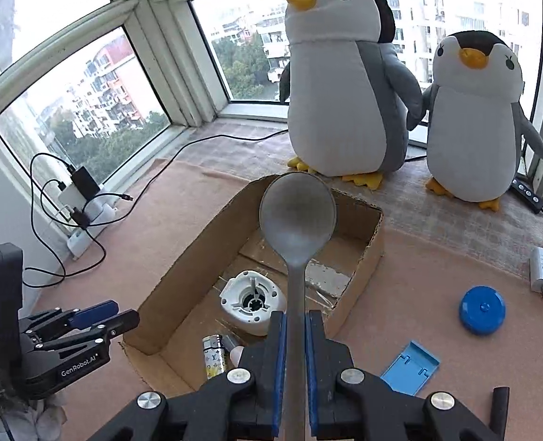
- Who's closer to the camera, pixel column 311, row 95 or pixel column 109, row 263? Return JSON.
- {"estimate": "pixel column 311, row 95"}
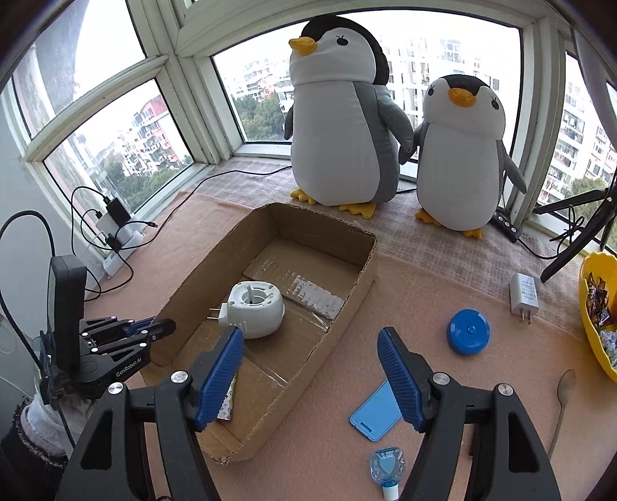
- Who's closer to the camera, pixel column 269, row 88 or pixel column 449, row 227? Return JSON.
- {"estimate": "pixel column 449, row 227"}
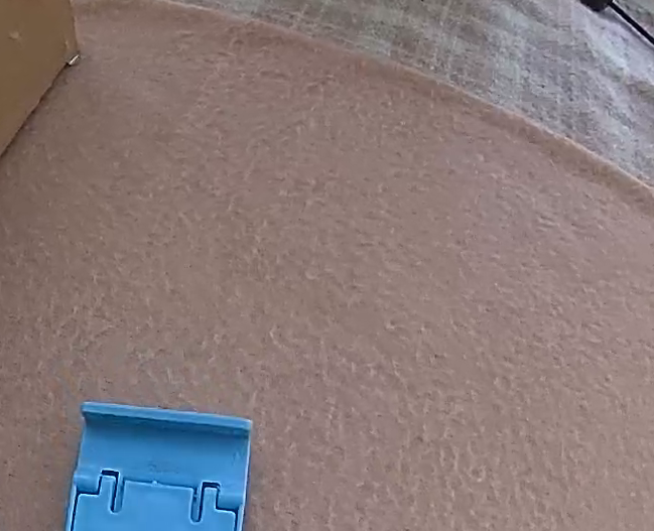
- Who's closer to the camera, pixel column 629, row 338 or pixel column 584, row 493? Return JSON.
- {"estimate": "pixel column 584, row 493"}
